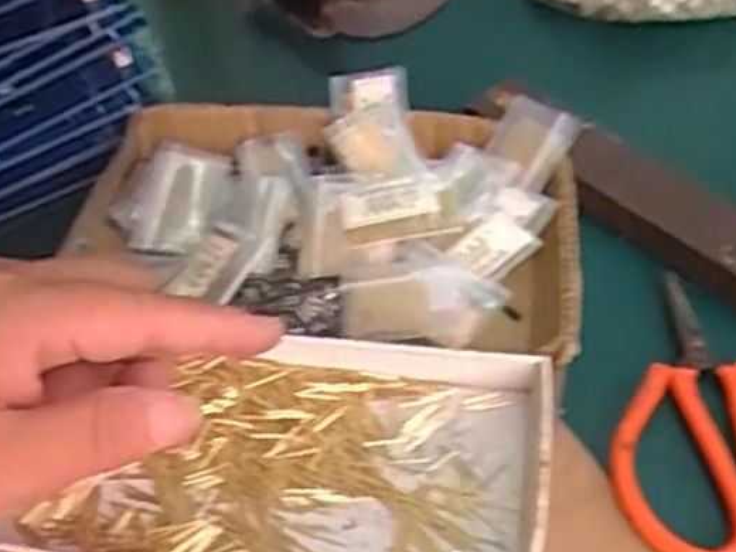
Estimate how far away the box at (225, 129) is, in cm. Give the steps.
Edges: (89, 190), (582, 312)
Actual size ≈ 20.0 cm
Size in pixels = √((582 − 89)² + (312 − 190)²) = 508 px
Focal length ≈ 950 px
Depth = focal length × actual size ÷ size in pixels = 950 × 20.0 ÷ 508 = 37.4 cm
